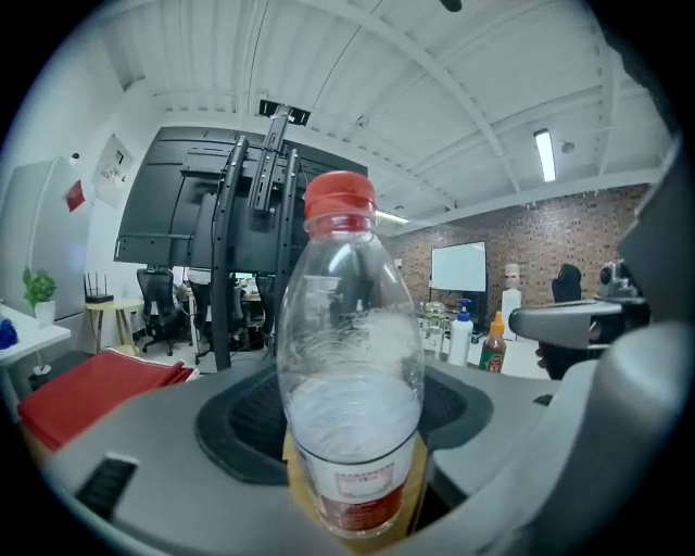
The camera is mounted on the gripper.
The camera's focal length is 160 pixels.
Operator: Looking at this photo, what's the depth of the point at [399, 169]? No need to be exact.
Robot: 9ft.
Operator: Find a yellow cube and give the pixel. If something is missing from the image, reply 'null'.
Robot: null
